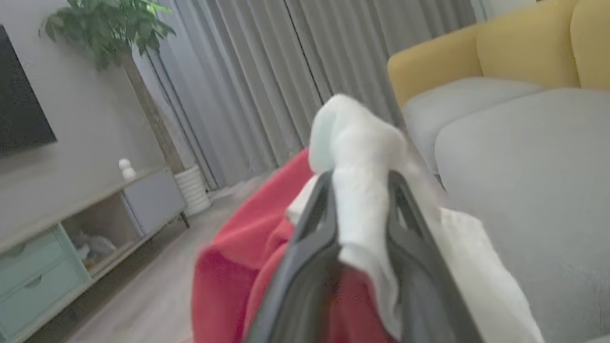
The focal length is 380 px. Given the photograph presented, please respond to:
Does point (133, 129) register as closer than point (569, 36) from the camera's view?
No

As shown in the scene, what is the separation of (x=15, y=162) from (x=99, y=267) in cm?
71.8

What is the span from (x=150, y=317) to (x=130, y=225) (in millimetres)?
829

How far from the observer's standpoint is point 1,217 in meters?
2.051

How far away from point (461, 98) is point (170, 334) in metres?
1.577

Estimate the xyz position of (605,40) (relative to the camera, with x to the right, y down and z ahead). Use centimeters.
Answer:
(95.8, -41.9, 106.4)

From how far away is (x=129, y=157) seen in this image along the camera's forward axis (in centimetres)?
305.7

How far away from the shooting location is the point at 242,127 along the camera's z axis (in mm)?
3742

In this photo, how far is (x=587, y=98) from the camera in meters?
1.014

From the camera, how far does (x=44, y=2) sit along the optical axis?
8.919 ft

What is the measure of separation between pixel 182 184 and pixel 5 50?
1.351 m

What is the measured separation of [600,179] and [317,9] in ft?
10.416

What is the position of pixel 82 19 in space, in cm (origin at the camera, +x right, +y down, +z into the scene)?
(-149.3, -103.4, 272.1)

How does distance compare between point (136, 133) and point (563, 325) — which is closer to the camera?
point (563, 325)

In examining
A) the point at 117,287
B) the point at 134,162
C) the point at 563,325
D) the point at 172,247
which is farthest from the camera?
the point at 134,162

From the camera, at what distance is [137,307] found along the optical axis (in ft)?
6.177

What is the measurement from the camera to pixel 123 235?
2.429 m

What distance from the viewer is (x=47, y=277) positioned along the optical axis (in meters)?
1.799

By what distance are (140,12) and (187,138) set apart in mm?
1292

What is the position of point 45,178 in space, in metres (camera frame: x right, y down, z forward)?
(-1.450, 0.034, 2.341)

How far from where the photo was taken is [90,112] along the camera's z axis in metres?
2.818

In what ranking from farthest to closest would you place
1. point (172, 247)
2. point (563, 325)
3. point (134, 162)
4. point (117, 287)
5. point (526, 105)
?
1. point (134, 162)
2. point (172, 247)
3. point (117, 287)
4. point (526, 105)
5. point (563, 325)

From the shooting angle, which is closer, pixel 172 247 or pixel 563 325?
pixel 563 325
